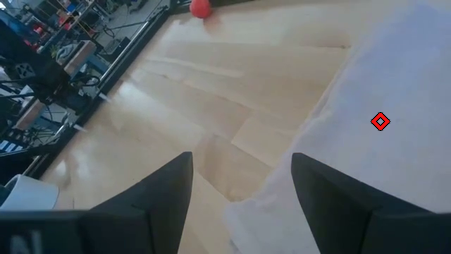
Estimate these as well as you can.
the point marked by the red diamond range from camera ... 15.9 cm
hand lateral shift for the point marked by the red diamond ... right 9.9 cm
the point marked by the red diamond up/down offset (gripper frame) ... up 0.3 cm
